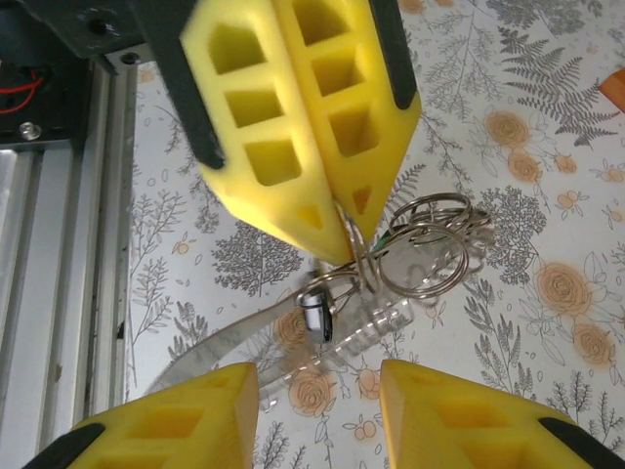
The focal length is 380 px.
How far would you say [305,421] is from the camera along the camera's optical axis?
23.1 centimetres

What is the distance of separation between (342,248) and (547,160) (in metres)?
0.32

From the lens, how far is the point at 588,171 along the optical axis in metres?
0.33

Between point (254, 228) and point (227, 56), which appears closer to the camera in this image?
point (227, 56)

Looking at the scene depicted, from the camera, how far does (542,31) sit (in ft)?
1.31

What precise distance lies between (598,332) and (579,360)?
2.7cm

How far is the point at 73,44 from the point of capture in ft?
0.32

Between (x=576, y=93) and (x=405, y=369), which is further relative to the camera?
(x=576, y=93)

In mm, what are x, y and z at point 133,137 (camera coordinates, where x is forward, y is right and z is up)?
(312, -150, 80)

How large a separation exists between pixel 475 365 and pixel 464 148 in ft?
0.59

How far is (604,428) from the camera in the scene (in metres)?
0.24

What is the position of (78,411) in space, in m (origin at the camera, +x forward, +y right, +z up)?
(0.226, -0.142, -0.106)

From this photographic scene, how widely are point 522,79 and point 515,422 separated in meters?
0.39

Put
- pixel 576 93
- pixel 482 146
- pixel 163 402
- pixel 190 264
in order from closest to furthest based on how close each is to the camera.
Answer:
pixel 163 402 < pixel 190 264 < pixel 482 146 < pixel 576 93

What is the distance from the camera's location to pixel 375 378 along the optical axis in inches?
9.62

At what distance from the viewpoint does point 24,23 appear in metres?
0.28

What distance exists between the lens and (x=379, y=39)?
3.20 inches

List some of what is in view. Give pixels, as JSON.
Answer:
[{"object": "keys", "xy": [317, 315]}]
